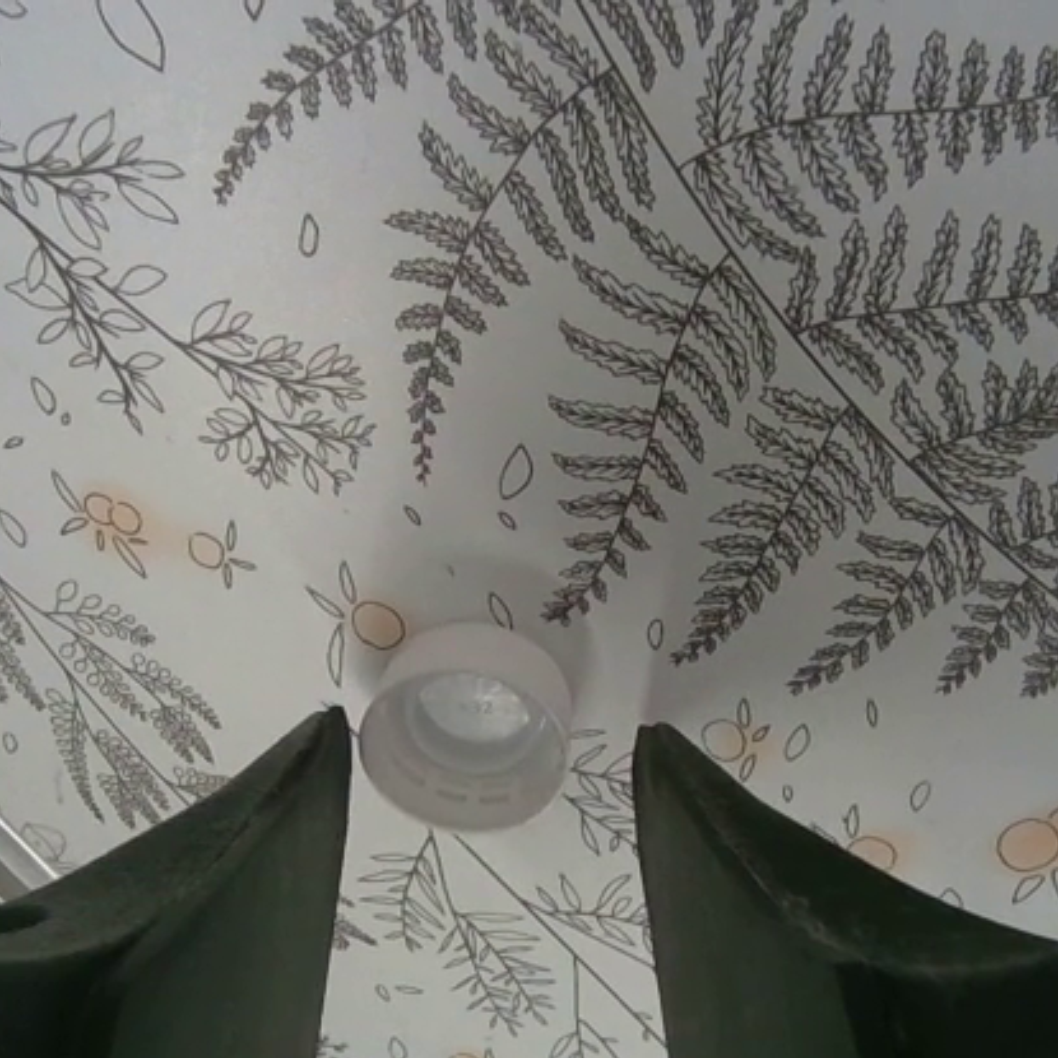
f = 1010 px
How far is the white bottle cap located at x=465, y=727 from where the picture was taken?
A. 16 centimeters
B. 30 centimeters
A. 16 centimeters
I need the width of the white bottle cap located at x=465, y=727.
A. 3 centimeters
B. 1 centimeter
A. 3 centimeters
